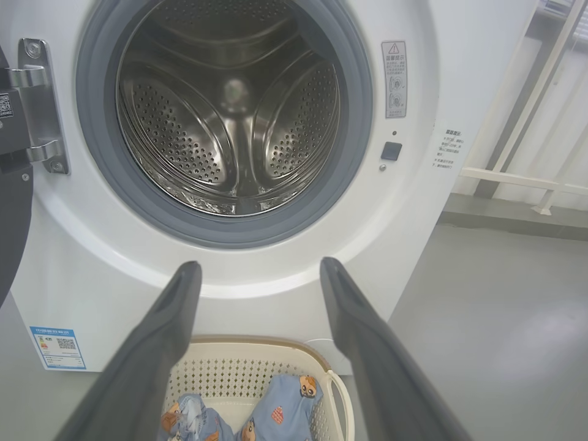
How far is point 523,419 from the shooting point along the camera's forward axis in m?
0.62

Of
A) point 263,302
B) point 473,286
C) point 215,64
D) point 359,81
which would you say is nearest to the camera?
point 359,81

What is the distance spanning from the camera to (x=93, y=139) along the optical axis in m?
0.33

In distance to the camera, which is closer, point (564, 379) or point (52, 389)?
point (52, 389)

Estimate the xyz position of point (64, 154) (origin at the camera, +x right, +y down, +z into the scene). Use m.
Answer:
(-0.265, -0.078, 0.331)

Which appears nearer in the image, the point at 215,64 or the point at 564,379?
the point at 215,64

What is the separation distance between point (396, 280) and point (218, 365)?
13.00 inches

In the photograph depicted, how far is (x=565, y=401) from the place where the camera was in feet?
2.24

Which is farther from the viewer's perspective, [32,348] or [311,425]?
[32,348]

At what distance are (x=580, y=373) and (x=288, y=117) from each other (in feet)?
3.19

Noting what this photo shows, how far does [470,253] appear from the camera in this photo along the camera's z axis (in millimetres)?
1240

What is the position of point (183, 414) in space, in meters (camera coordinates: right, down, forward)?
(-0.155, 0.275, 0.399)

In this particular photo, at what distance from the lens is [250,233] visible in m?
0.43

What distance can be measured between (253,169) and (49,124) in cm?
45.4

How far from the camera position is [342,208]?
0.43 m

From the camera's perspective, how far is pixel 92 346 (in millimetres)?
463

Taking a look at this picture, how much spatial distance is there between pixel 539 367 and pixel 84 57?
1.09 metres

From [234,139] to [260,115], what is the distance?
8.0 centimetres

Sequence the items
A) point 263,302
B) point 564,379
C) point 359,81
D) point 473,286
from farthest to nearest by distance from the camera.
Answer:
1. point 473,286
2. point 564,379
3. point 263,302
4. point 359,81

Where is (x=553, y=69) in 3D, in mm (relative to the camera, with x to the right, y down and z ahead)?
(1090, -635, 1329)

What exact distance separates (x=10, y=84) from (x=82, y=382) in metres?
0.50

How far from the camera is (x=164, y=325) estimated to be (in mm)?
77

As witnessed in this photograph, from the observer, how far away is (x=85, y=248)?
37.6 centimetres
